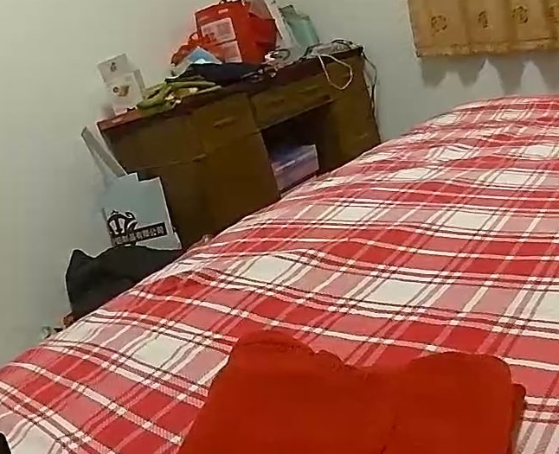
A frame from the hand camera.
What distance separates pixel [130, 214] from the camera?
Estimated at 2.15 meters.
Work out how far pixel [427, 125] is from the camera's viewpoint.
Approximately 1.25 meters.
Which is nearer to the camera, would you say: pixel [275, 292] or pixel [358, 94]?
Pixel [275, 292] is closer to the camera.
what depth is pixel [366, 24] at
Roughly 2.50 meters from the viewpoint.
